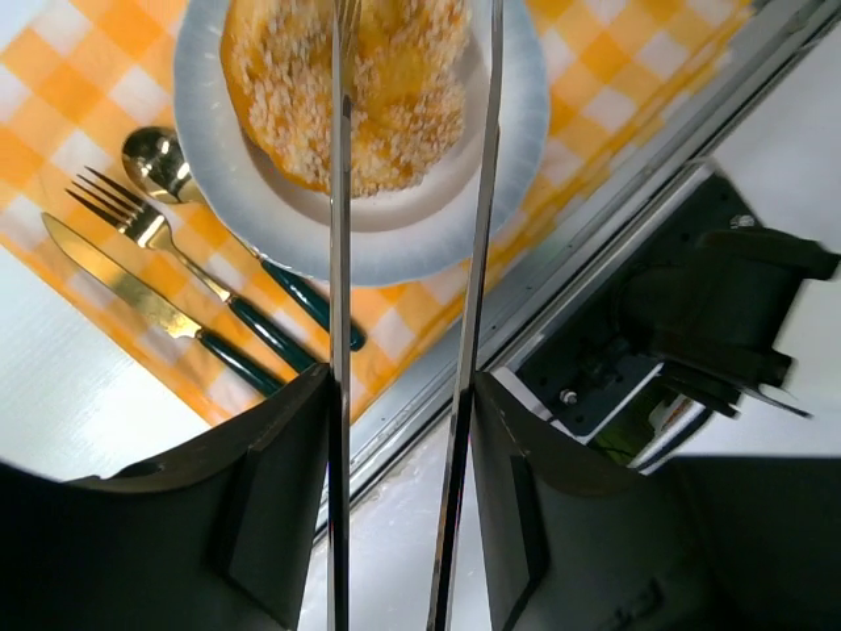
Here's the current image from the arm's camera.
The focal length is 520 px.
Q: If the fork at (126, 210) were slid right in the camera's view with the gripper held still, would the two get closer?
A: yes
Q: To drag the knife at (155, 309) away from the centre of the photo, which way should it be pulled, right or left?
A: left
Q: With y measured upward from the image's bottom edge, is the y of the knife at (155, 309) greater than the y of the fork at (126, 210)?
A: no
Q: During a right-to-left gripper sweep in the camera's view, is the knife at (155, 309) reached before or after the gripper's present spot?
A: after
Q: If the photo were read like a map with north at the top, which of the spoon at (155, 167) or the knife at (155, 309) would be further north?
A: the spoon
